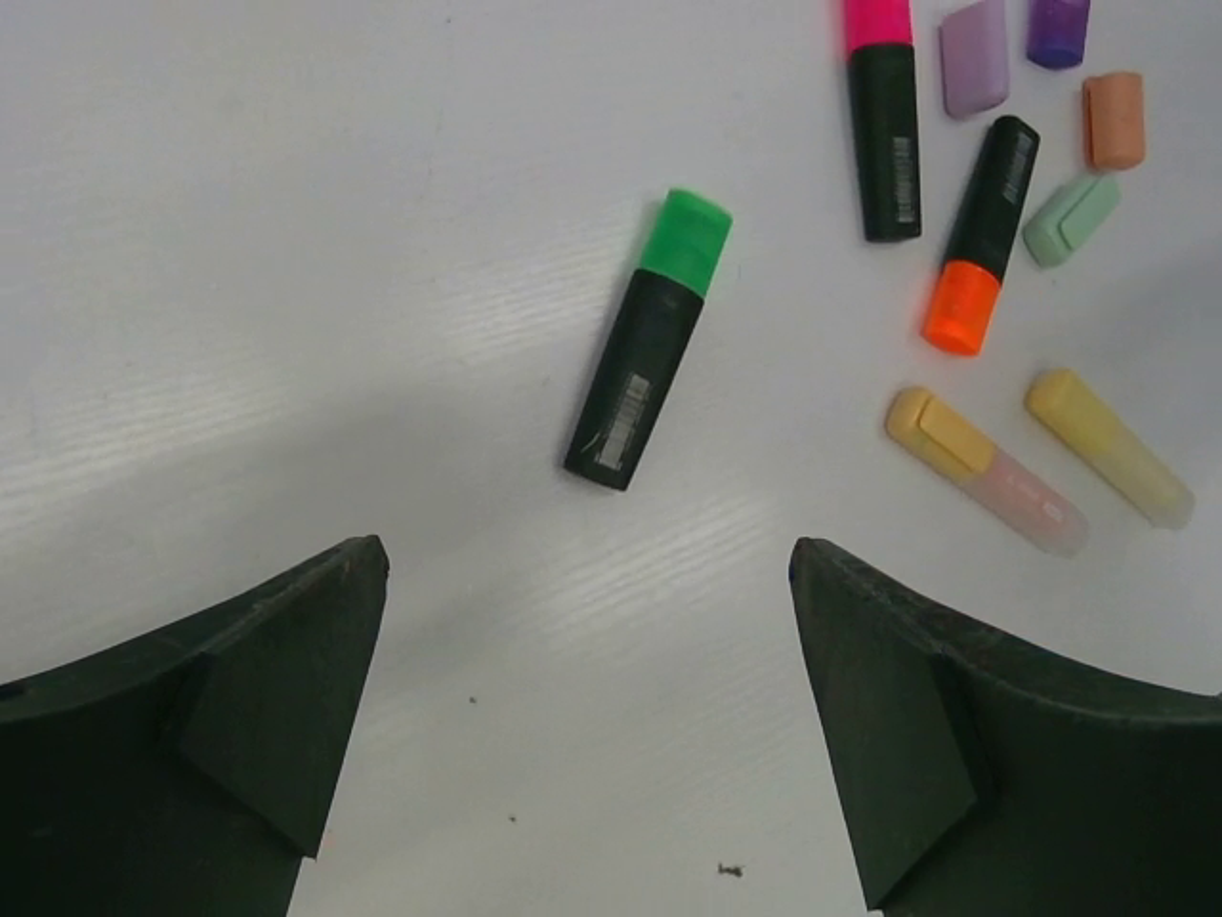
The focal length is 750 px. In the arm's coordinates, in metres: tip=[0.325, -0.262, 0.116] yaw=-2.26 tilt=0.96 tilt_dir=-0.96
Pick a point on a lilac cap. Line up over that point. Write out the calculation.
Lilac cap: pixel (974, 42)
Going straight down, the gripper lands at: (486, 525)
Gap right in the image ≈ 0.193 m
Gap up in the image ≈ 0.190 m
Image right, in the arm's axes = (cos(yaw), sin(yaw)) = (cos(-2.26), sin(-2.26)) = (-0.636, -0.772)
Image up, in the arm's axes = (-sin(yaw), cos(yaw)) = (0.772, -0.636)
Move = gap right × image right + gap up × image up = 0.193 × (-0.636, -0.772) + 0.190 × (0.772, -0.636) = (0.024, -0.270) m
Goal = tip + move = (0.325, -0.262) + (0.024, -0.270) = (0.349, -0.532) m
Length of the move = √(0.024² + (-0.270)²) = 0.271 m
Already lined up (within 0.02 m)? 0.271 ≥ 0.02, so no
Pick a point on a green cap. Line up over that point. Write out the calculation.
Green cap: pixel (690, 234)
Going straight down, the gripper lands at: (486, 525)
Gap right in the image ≈ 0.066 m
Gap up in the image ≈ 0.098 m
Image right, in the arm's axes = (cos(yaw), sin(yaw)) = (cos(-2.26), sin(-2.26)) = (-0.636, -0.772)
Image up, in the arm's axes = (-sin(yaw), cos(yaw)) = (0.772, -0.636)
Move = gap right × image right + gap up × image up = 0.066 × (-0.636, -0.772) + 0.098 × (0.772, -0.636) = (0.034, -0.113) m
Goal = tip + move = (0.325, -0.262) + (0.034, -0.113) = (0.359, -0.375) m
Length of the move = √(0.034² + (-0.113)²) = 0.118 m
Already lined up (within 0.02 m)? 0.118 ≥ 0.02, so no
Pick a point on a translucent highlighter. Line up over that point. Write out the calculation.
Translucent highlighter: pixel (923, 421)
Going straight down, the gripper lands at: (486, 525)
Gap right in the image ≈ 0.169 m
Gap up in the image ≈ 0.037 m
Image right, in the arm's axes = (cos(yaw), sin(yaw)) = (cos(-2.26), sin(-2.26)) = (-0.636, -0.772)
Image up, in the arm's axes = (-sin(yaw), cos(yaw)) = (0.772, -0.636)
Move = gap right × image right + gap up × image up = 0.169 × (-0.636, -0.772) + 0.037 × (0.772, -0.636) = (-0.079, -0.154) m
Goal = tip + move = (0.325, -0.262) + (-0.079, -0.154) = (0.246, -0.416) m
Length of the move = √((-0.079)² + (-0.154)²) = 0.173 m
Already lined up (within 0.02 m)? 0.173 ≥ 0.02, so no
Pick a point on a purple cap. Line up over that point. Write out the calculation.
Purple cap: pixel (1058, 52)
Going straight down, the gripper lands at: (486, 525)
Gap right in the image ≈ 0.246 m
Gap up in the image ≈ 0.200 m
Image right, in the arm's axes = (cos(yaw), sin(yaw)) = (cos(-2.26), sin(-2.26)) = (-0.636, -0.772)
Image up, in the arm's axes = (-sin(yaw), cos(yaw)) = (0.772, -0.636)
Move = gap right × image right + gap up × image up = 0.246 × (-0.636, -0.772) + 0.200 × (0.772, -0.636) = (-0.002, -0.317) m
Goal = tip + move = (0.325, -0.262) + (-0.002, -0.317) = (0.323, -0.579) m
Length of the move = √((-0.002)² + (-0.317)²) = 0.317 m
Already lined up (within 0.02 m)? 0.317 ≥ 0.02, so no
